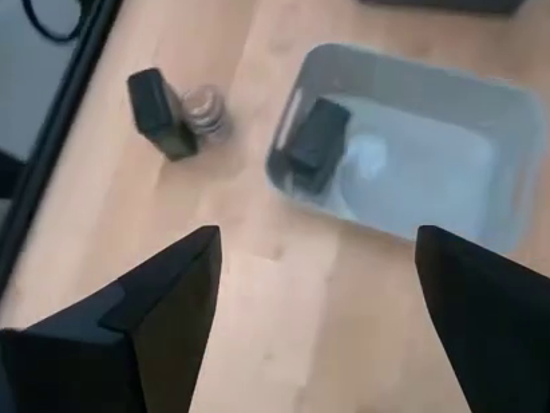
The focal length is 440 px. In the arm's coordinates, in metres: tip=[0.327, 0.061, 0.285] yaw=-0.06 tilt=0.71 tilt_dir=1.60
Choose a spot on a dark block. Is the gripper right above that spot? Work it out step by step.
Dark block: pixel (159, 114)
Where the gripper would land: (315, 313)
Error right in the image ≈ -0.124 m
Error up in the image ≈ 0.154 m
Image right, in the arm's axes = (cos(yaw), sin(yaw)) = (cos(-0.06), sin(-0.06)) = (0.998, -0.060)
Image up, in the arm's axes = (-sin(yaw), cos(yaw)) = (0.060, 0.998)
Move = error right × image right + error up × image up = -0.124 × (0.998, -0.060) + 0.154 × (0.060, 0.998) = (-0.115, 0.161) m
New position = tip + move = (0.327, 0.061) + (-0.115, 0.161) = (0.212, 0.222) m
Distance to move = √((-0.115)² + 0.161²) = 0.198 m
Lined up (within 0.02 m)? 0.198 ≥ 0.02, so no
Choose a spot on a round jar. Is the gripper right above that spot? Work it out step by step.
Round jar: pixel (204, 111)
Where the gripper would land: (315, 313)
Error right in the image ≈ -0.093 m
Error up in the image ≈ 0.168 m
Image right, in the arm's axes = (cos(yaw), sin(yaw)) = (cos(-0.06), sin(-0.06)) = (0.998, -0.060)
Image up, in the arm's axes = (-sin(yaw), cos(yaw)) = (0.060, 0.998)
Move = error right × image right + error up × image up = -0.093 × (0.998, -0.060) + 0.168 × (0.060, 0.998) = (-0.083, 0.173) m
New position = tip + move = (0.327, 0.061) + (-0.083, 0.173) = (0.244, 0.234) m
Distance to move = √((-0.083)² + 0.173²) = 0.192 m
Lined up (within 0.02 m)? 0.192 ≥ 0.02, so no
